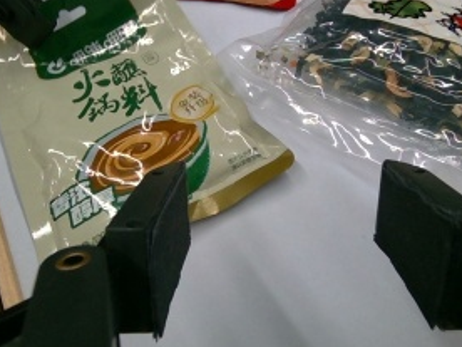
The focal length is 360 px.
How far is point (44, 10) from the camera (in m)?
0.24
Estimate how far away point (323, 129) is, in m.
0.20
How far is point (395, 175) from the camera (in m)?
0.09
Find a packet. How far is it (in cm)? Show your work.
Location: (124, 118)
Edge pixels: (2, 140), (220, 68)
Size in pixels = sqrt((220 - 2)^2 + (140 - 68)^2) = 230 px
True size ≈ 13.5 cm
Depth = focal length * true size / size in pixels = 360 * 13.5 / 230 = 21.1 cm
